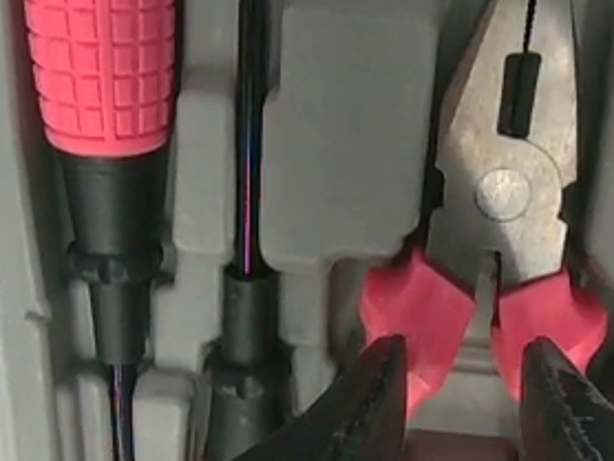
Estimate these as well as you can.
Q: From where this photo was taken, how far away is point <540, 314> (cm)?
A: 15 centimetres.
Q: Need depth of point <394, 80> from the camera. I need it in cm.
A: 14 centimetres.
Q: Camera distance of point <230, 298> (cm)?
A: 16 centimetres.
